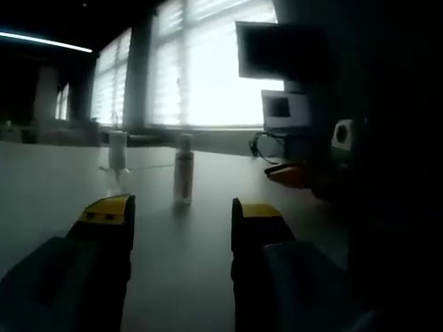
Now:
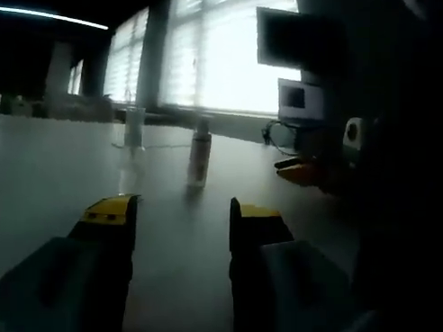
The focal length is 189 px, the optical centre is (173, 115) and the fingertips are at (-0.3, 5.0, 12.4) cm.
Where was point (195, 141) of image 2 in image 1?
[178, 159]
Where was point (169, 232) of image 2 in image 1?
[159, 247]
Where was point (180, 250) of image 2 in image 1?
[170, 263]
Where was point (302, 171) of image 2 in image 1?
[294, 173]
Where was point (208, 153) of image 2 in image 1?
[191, 170]
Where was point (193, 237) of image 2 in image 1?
[182, 251]
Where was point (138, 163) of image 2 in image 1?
[123, 184]
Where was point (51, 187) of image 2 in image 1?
[43, 209]
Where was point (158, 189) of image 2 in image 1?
[145, 208]
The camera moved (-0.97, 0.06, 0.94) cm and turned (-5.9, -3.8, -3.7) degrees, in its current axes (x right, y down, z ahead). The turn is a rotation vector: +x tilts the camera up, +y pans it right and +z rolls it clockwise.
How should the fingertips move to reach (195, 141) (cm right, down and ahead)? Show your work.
Same point in image 1: (178, 159)
Lens distortion: small
Corrected for the turn = (178, 159) rotated by (5.9, 3.8, 3.7) degrees = (188, 140)
Parallax in x = 188 - 195 = -7 px, too small to triangulate
Estimated depth ~ 30.2 cm
Right of the camera = (x - centre x) * depth / focal length = (195 - 173) * 30.2 / 189 = 3.5 cm
Down from the camera = (y - centre y) * depth / focal length = (141 - 115) * 30.2 / 189 = 4.2 cm
Offset = (right, down, depth) - fingertips = (3.5, 4.2, 30.2) - (-0.3, 5.0, 12.4) = (3.8, -0.8, 17.8) cm
Between the fingers? no
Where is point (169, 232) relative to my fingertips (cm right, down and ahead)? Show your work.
Same point in image 1: (159, 247)
Lens distortion: too large to triangulate
Estimated depth ~ 16.8 cm
Right of the camera ~ -0.4 cm
Down from the camera ~ 12.1 cm
Offset = (right, down, depth) - fingertips = (-0.4, 12.1, 16.8) - (-0.3, 5.0, 12.4) = (-0.1, 7.1, 4.4) cm
Between the fingers? no
